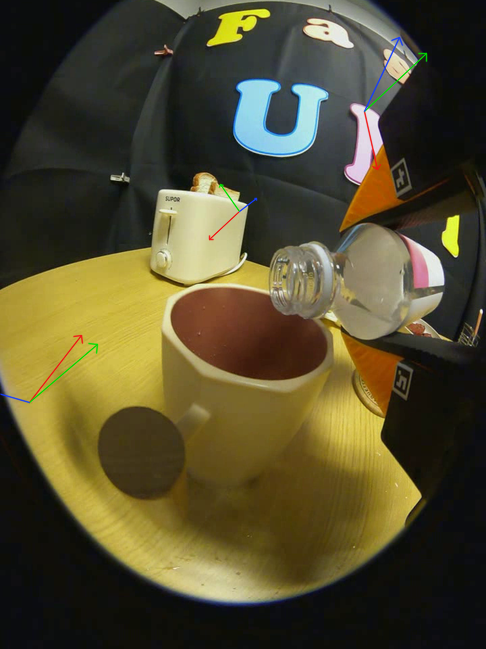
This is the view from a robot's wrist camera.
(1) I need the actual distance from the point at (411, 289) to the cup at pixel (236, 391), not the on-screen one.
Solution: 10 centimetres
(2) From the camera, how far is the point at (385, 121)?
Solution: 4 centimetres
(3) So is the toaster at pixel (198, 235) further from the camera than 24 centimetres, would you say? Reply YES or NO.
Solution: YES
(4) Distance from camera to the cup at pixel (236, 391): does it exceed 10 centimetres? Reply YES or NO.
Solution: NO
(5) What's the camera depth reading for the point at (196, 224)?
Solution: 32 centimetres
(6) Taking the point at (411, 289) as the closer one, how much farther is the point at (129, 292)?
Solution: 24 centimetres
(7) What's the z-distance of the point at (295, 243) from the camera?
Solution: 57 centimetres
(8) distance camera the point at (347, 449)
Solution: 16 centimetres
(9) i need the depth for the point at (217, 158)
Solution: 56 centimetres
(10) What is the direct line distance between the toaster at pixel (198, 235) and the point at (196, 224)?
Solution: 2 centimetres
